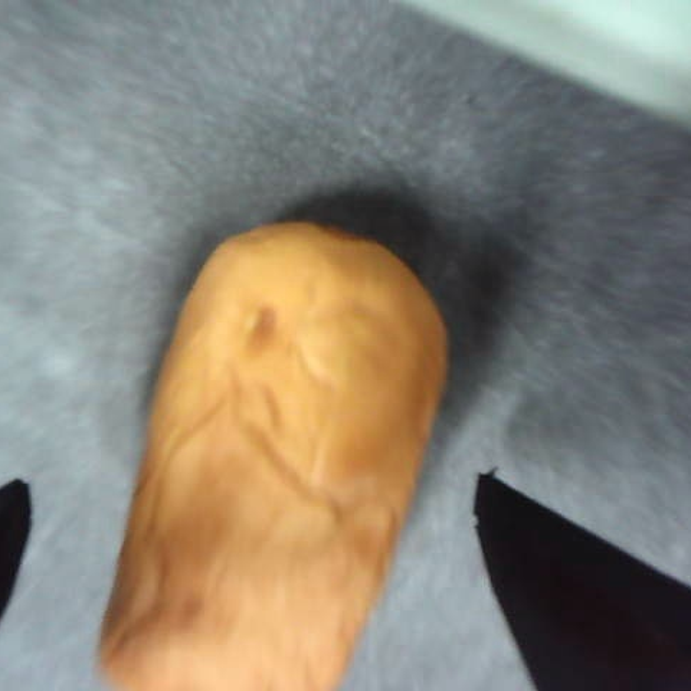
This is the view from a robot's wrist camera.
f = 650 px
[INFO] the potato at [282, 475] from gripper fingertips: 1 in.
